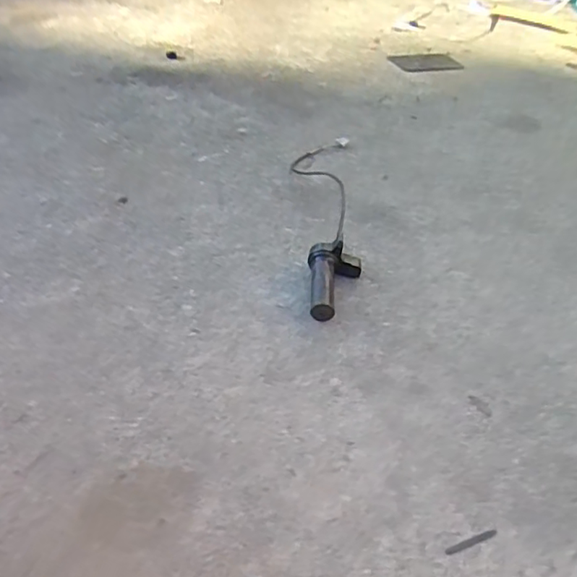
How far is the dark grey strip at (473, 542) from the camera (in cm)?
60.2
